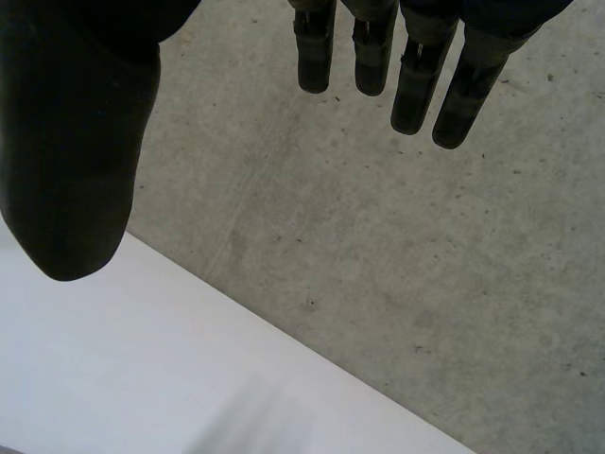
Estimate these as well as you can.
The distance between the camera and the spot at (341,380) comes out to sixty-four centimetres.
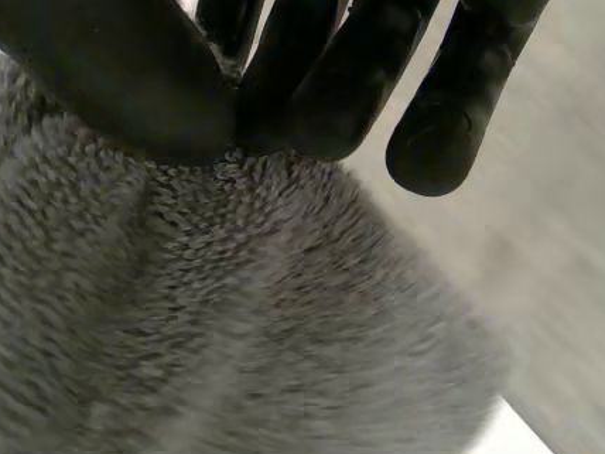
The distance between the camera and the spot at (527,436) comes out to fifty-six centimetres.
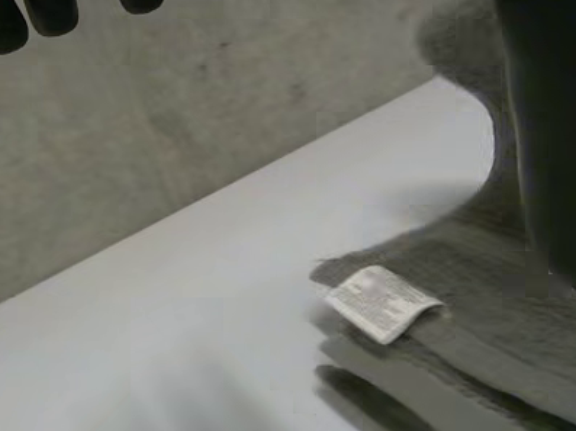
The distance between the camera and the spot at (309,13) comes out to seventy-six centimetres.
